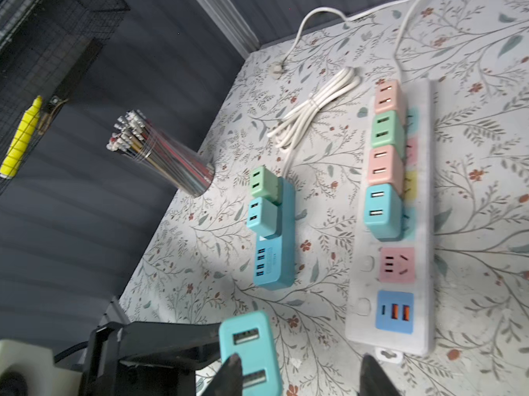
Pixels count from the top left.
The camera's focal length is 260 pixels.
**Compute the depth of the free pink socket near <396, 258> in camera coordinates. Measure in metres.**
~0.264 m.

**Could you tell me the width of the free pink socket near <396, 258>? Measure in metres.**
~0.033 m.

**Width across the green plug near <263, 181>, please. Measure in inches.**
~1.7 in.

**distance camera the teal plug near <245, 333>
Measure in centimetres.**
~12.9 cm.

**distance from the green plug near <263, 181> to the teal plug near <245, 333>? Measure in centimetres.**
~25.6 cm.

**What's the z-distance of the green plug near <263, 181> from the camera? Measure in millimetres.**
~362 mm.

